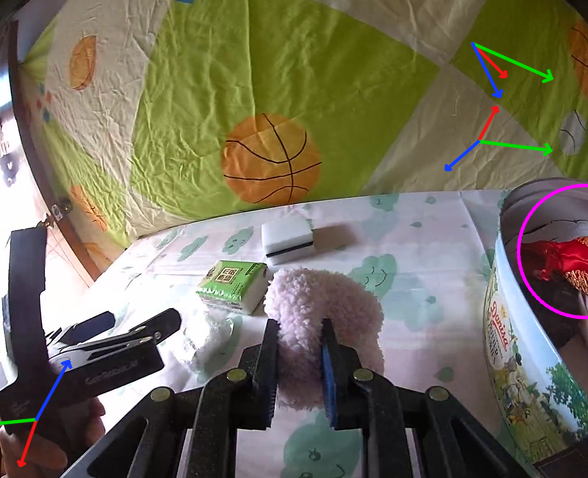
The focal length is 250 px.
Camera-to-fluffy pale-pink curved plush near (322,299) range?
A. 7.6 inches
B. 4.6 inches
B

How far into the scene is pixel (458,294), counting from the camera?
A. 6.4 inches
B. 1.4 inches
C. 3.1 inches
A

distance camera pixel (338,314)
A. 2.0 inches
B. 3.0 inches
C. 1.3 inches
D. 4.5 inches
D

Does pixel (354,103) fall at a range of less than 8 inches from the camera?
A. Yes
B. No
B

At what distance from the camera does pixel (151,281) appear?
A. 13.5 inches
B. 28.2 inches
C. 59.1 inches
A

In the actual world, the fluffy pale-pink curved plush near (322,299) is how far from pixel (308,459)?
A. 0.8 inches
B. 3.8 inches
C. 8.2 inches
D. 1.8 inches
B

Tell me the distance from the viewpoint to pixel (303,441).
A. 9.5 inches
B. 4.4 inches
B

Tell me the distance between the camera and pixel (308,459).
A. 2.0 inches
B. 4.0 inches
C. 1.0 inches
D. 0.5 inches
B

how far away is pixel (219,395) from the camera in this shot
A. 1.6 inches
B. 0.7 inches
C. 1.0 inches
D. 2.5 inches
D

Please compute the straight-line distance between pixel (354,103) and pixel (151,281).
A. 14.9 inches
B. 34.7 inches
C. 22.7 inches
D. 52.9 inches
A

